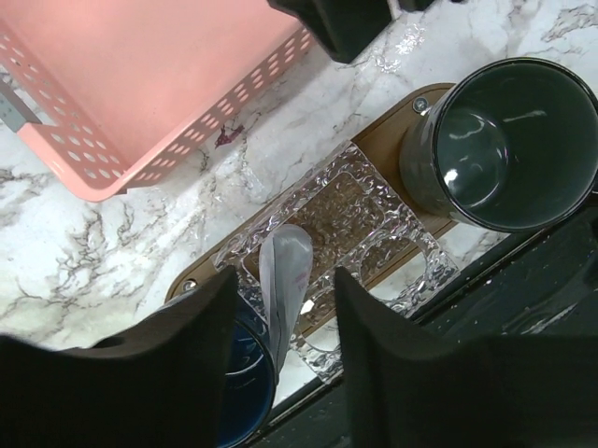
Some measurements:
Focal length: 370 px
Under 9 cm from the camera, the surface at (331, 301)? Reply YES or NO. NO
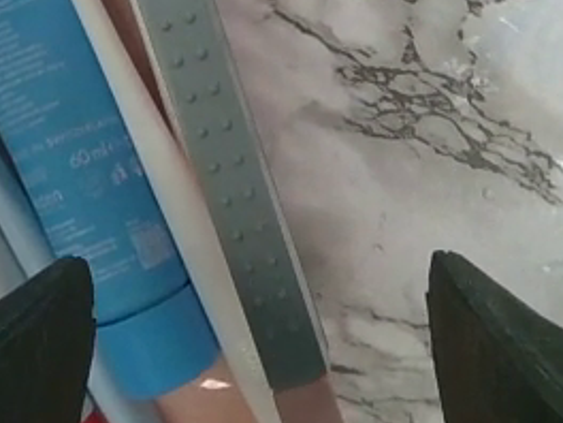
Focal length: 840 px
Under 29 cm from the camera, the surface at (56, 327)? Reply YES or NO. YES
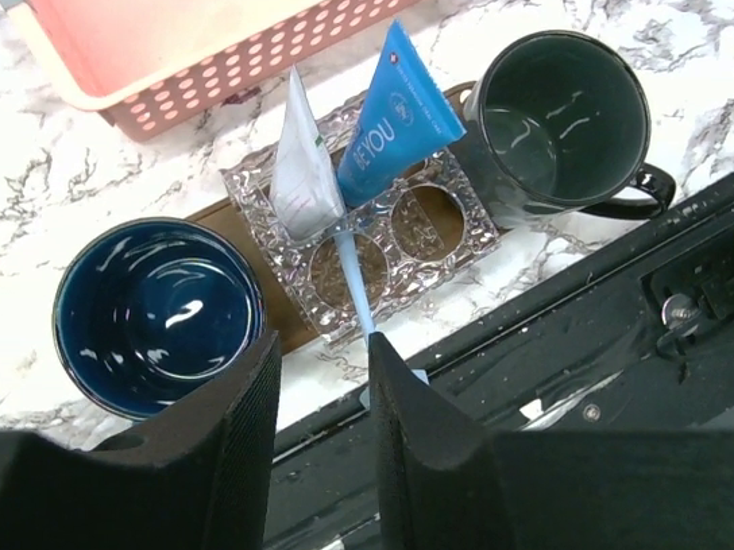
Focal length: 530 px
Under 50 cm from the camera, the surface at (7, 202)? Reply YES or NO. YES
